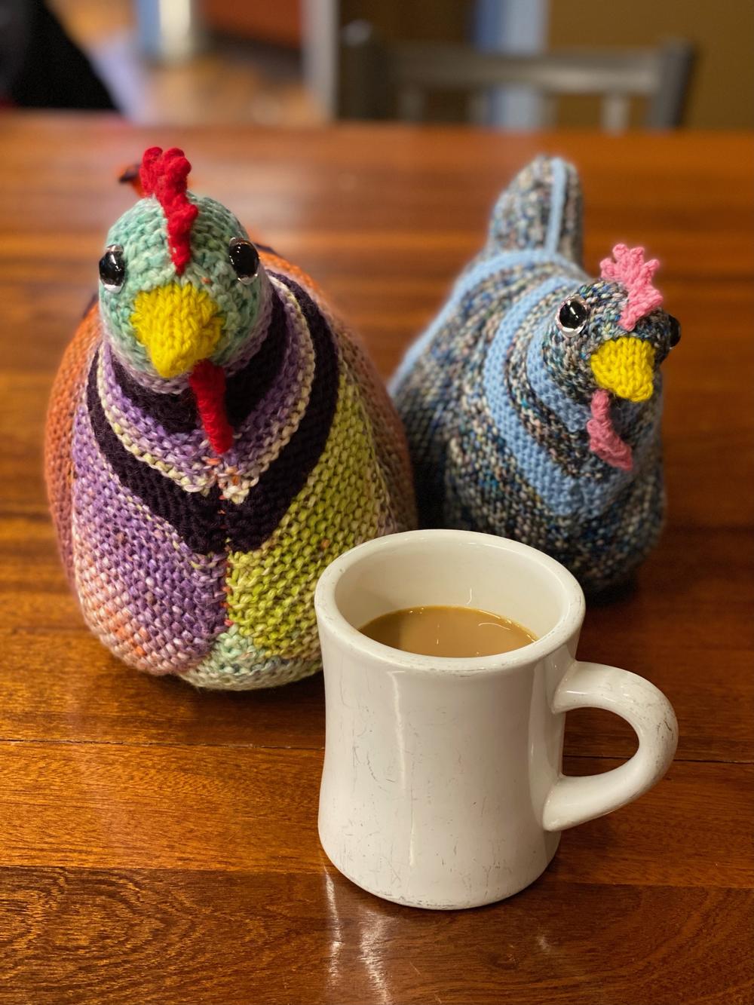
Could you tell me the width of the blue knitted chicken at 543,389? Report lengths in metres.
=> Just about 0.125 metres.
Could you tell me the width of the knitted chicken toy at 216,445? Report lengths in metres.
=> Just about 0.148 metres.
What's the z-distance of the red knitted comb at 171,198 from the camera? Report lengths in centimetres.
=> It's roughly 65.6 centimetres from the lens.
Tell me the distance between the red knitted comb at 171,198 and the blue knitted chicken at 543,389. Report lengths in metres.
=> 0.197 metres
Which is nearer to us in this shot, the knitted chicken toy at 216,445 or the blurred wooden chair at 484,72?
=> Looks like the knitted chicken toy.
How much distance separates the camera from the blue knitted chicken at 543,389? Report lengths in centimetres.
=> I'd say 76.3 centimetres.
